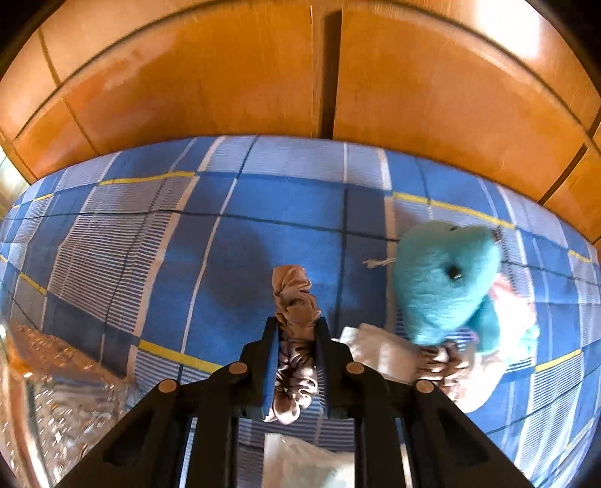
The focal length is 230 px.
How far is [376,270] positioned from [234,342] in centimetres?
10.2

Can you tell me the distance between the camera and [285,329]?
0.357 ft

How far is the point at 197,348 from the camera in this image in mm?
127

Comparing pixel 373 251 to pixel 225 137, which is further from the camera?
pixel 225 137

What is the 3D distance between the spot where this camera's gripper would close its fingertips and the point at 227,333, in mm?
43

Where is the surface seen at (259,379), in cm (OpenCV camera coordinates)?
(-1.2, 4.0, 7.0)

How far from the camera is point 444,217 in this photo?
0.549 ft

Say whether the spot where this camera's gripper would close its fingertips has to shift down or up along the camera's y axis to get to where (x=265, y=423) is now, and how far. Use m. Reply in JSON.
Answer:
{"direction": "down", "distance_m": 0.056}

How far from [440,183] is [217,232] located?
8.21 inches

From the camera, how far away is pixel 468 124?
16.1 cm

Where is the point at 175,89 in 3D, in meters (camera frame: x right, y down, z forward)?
(-0.130, -0.188, 0.173)

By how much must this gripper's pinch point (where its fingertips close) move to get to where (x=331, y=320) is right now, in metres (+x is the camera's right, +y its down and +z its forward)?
(0.020, -0.002, 0.006)

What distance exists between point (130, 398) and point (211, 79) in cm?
28.5

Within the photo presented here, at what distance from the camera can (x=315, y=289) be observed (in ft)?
0.471

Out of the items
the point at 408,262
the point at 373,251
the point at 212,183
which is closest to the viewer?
the point at 408,262

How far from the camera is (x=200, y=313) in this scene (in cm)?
13.6

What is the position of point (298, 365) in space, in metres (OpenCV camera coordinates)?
(0.001, 0.049, 0.102)

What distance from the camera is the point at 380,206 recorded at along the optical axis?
17.1cm

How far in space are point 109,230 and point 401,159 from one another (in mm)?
296

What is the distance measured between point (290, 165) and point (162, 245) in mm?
127

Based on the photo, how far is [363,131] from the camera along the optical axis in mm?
210

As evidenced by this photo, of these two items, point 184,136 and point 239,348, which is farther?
point 184,136

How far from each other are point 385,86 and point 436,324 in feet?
0.675

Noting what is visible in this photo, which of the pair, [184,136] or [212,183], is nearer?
[212,183]

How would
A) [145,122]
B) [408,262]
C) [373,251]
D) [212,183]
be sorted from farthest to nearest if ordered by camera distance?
[145,122] > [212,183] > [373,251] > [408,262]

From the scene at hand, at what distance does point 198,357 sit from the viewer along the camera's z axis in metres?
0.124

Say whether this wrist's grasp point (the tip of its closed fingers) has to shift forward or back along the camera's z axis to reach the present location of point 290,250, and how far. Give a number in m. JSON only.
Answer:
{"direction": "forward", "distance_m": 0.026}
